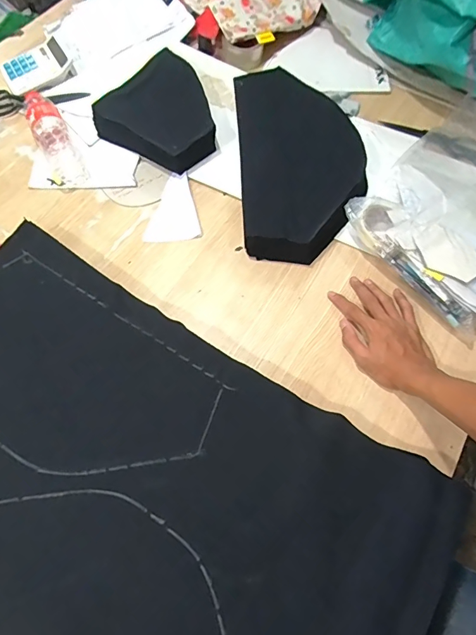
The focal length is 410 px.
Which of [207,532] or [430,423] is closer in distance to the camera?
[207,532]

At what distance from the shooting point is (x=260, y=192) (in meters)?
0.702

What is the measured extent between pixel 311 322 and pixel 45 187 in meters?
0.550

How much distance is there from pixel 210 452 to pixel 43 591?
0.235 metres

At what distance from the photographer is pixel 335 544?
18.65 inches

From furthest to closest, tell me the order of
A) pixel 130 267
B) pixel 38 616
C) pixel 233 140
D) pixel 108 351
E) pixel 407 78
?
pixel 407 78
pixel 233 140
pixel 130 267
pixel 108 351
pixel 38 616

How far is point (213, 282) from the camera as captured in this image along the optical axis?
69.2 cm

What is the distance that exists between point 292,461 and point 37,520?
31.2 cm

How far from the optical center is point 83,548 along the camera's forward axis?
479 mm

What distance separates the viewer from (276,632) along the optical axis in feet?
1.445

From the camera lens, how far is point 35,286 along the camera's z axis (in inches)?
24.36

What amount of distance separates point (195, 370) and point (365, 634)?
347mm

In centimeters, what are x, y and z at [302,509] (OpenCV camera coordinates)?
(7.7, 22.7, 49.1)

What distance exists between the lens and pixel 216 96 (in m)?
0.887

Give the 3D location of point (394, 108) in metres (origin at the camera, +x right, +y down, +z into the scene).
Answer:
(0.344, -0.459, 0.910)

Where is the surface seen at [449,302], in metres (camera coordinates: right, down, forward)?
(0.325, -0.023, 0.637)

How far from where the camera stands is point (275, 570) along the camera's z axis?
46.5 centimetres

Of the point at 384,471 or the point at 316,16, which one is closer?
the point at 384,471

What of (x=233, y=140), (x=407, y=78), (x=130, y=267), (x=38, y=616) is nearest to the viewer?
(x=38, y=616)

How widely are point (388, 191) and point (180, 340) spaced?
1.615 feet

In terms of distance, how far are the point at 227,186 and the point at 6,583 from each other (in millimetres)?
694

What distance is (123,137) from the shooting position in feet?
2.615

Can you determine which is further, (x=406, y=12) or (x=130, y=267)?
(x=406, y=12)
